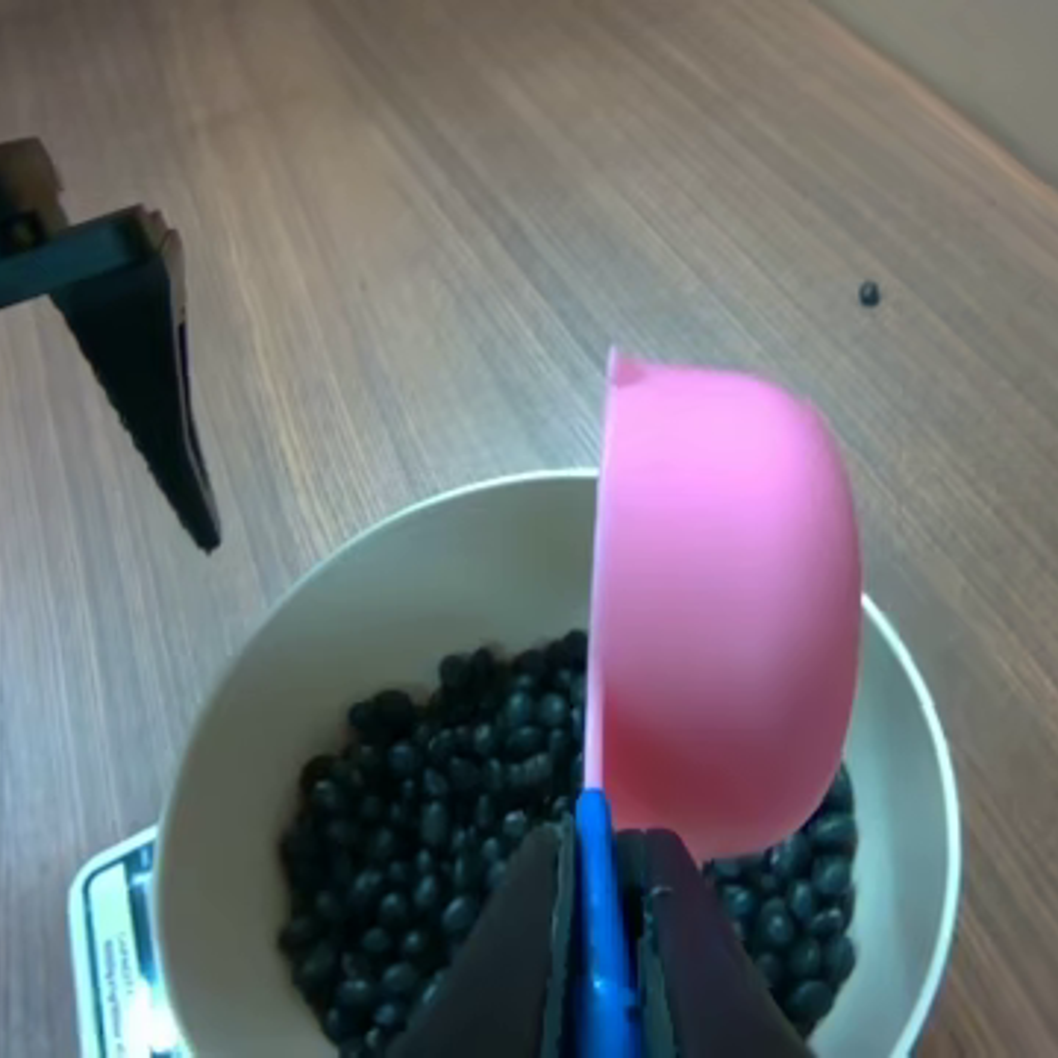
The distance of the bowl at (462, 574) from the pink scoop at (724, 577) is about 14.8 centimetres.
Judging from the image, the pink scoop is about 6.8 centimetres long.
